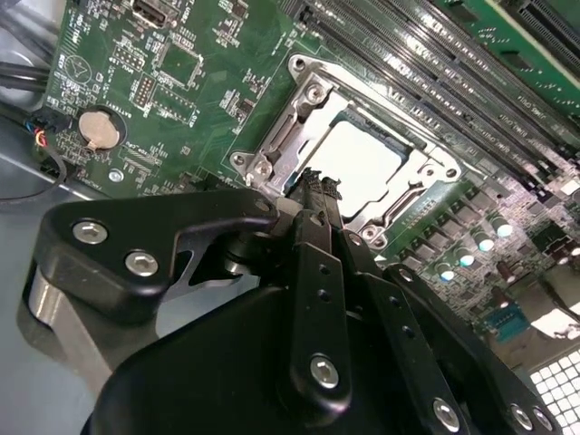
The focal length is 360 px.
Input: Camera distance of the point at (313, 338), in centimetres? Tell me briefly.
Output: The distance between the lens and the point at (313, 338) is 7 centimetres.
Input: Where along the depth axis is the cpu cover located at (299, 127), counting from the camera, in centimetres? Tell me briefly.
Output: The cpu cover located at (299, 127) has a depth from the camera of 17 centimetres.
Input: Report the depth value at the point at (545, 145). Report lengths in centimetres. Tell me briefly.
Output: Measured from the camera, the point at (545, 145) is 17 centimetres away.
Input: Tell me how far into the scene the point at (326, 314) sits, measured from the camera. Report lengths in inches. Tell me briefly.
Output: Seen from the camera, the point at (326, 314) lies at a depth of 3 inches.
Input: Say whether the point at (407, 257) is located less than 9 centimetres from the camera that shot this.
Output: no
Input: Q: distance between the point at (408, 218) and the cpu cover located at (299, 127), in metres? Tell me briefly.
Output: The distance from the point at (408, 218) to the cpu cover located at (299, 127) is 0.08 metres.
